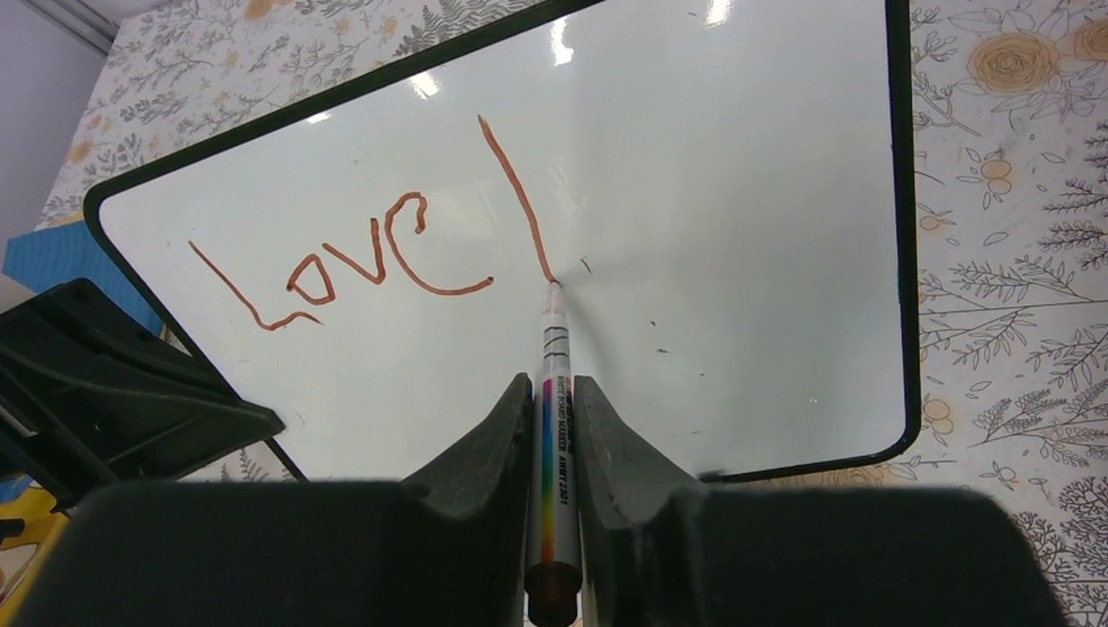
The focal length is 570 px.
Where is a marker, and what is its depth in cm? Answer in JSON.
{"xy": [552, 575], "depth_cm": 9.0}
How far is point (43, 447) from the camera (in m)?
0.257
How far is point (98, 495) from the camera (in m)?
0.034
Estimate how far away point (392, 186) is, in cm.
20.0
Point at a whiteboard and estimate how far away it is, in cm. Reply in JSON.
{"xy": [682, 114], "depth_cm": 17.4}
